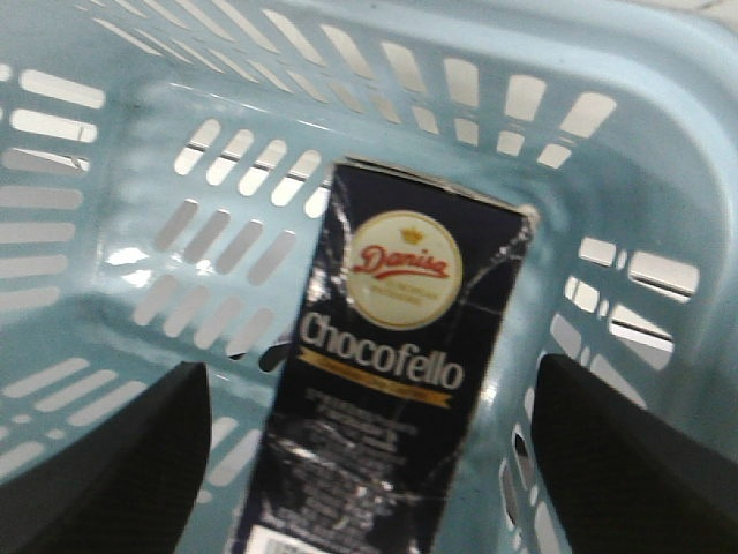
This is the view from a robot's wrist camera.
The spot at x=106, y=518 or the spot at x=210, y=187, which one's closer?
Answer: spot at x=106, y=518
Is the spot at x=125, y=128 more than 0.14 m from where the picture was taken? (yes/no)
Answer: Yes
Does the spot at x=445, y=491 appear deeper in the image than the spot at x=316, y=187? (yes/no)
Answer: No
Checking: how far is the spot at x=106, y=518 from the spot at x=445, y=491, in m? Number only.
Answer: 0.065
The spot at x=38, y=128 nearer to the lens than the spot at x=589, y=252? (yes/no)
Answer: No
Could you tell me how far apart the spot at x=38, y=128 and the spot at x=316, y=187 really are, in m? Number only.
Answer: 0.123
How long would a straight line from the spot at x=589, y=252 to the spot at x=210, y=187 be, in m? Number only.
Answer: 0.181
